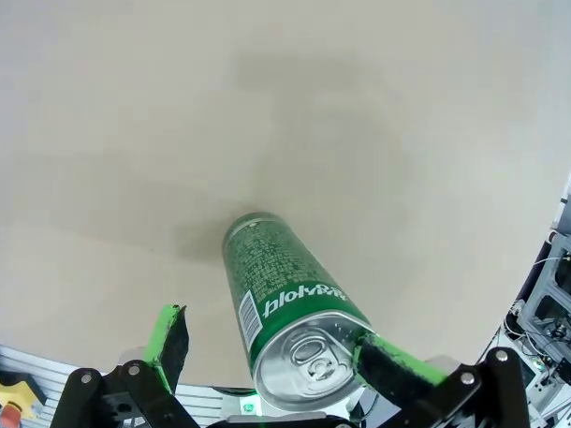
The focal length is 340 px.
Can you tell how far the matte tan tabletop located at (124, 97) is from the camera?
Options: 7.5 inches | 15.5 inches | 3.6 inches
7.5 inches
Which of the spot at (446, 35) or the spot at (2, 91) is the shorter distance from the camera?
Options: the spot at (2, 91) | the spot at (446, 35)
the spot at (2, 91)
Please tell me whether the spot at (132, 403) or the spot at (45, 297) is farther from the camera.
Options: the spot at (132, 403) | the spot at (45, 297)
the spot at (45, 297)
